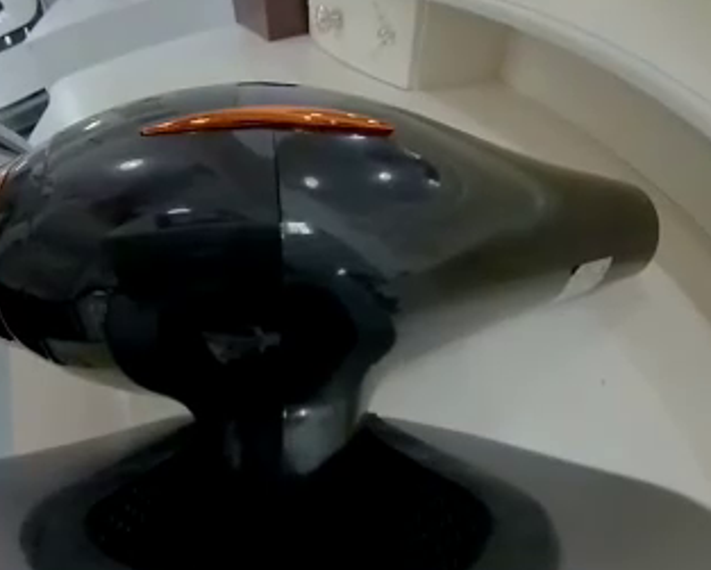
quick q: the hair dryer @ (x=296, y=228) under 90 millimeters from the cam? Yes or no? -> yes
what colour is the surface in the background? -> cream or off-white
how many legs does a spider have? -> eight legs
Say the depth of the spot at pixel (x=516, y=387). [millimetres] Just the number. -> 129
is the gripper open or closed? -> it's hard to tell, since the gripper's jaws can't be made out clearly here.
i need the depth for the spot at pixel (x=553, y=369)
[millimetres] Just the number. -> 134
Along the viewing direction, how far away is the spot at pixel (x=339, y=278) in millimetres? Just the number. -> 76
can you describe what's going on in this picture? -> a glossy dark hair dryer with a shiny orange trim piece fills most of the view, resting over a pale surface. behind it there's a cream shelf or cabinet with a curved edge and what looks like a small drawer. a dark shape, probably part of the gripper, covers the bottom of the frame.
